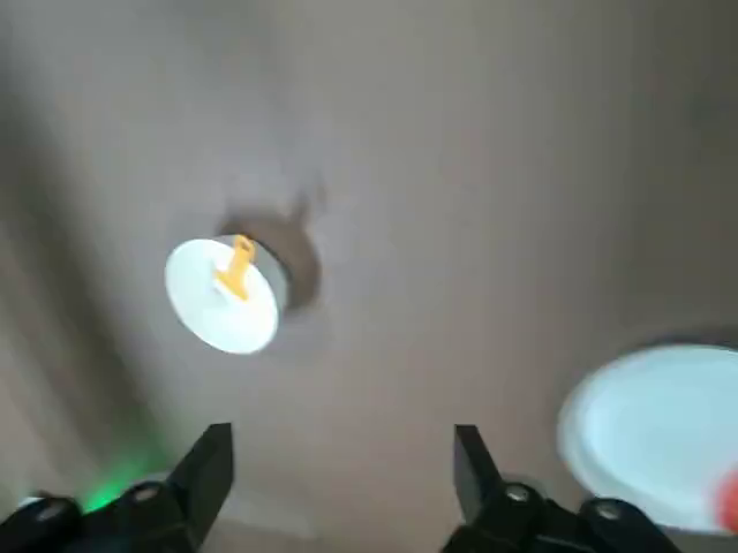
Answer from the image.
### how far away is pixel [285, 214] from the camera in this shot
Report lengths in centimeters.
41.4 centimeters

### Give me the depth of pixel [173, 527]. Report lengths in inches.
3.3 inches

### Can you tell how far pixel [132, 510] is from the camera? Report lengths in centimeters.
9.4 centimeters

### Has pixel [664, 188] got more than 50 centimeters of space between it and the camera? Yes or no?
no

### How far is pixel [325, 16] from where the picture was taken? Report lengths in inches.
13.0 inches

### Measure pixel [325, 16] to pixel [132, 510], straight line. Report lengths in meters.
0.342 meters

